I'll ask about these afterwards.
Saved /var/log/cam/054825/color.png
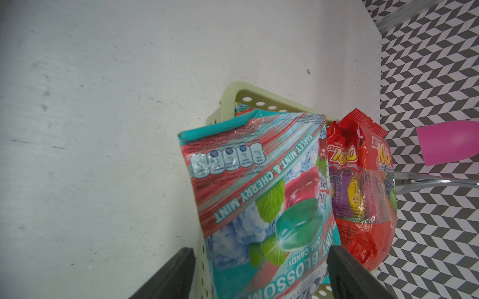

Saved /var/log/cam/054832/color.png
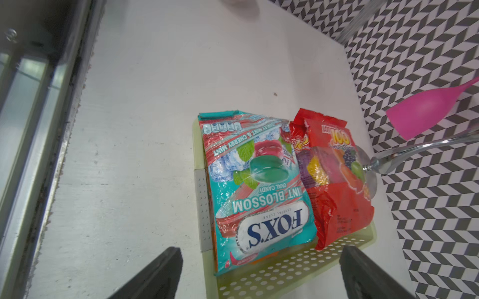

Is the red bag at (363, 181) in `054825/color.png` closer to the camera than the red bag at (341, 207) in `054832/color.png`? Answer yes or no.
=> Yes.
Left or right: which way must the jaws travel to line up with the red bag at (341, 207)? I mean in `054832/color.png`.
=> Right.
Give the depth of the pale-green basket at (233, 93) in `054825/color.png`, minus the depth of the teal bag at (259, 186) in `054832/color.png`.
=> -0.061 meters.
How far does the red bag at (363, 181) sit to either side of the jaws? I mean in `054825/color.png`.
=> Right 0.115 meters.
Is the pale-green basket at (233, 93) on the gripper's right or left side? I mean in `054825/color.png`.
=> Left.
